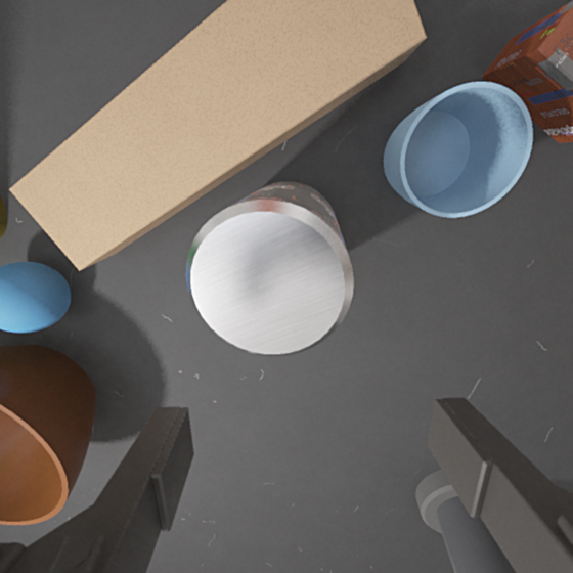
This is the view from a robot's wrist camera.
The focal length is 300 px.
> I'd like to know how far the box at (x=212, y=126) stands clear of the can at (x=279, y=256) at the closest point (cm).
1.8 centimetres
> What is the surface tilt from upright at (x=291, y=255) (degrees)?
90°
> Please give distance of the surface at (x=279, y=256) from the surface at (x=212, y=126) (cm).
9.7 centimetres
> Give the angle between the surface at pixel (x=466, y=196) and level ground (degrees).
88°
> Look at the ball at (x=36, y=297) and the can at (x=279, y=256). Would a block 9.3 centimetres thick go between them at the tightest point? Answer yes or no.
Yes
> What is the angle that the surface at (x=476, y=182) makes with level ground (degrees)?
87°
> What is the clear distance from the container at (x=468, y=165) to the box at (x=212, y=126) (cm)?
2.6 centimetres
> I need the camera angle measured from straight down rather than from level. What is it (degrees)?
24°
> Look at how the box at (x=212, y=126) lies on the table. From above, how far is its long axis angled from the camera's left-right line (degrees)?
30°
